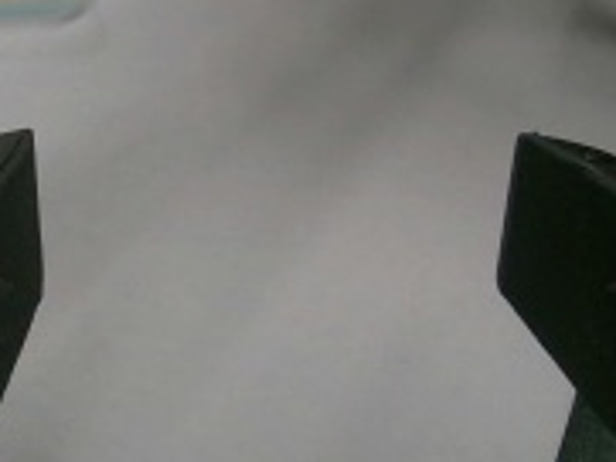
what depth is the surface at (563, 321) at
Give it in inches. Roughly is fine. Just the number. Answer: 4
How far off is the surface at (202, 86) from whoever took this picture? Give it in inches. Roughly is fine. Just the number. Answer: 9
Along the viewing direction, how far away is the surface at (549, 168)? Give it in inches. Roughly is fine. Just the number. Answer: 4
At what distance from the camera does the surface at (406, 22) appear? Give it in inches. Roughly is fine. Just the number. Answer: 11
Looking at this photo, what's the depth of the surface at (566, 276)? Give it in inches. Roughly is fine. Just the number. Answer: 4
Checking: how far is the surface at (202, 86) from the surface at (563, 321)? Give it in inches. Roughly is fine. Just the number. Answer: 6
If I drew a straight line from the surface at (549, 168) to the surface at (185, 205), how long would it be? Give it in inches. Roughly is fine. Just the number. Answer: 5
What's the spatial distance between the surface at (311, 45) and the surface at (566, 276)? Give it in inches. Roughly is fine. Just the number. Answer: 7
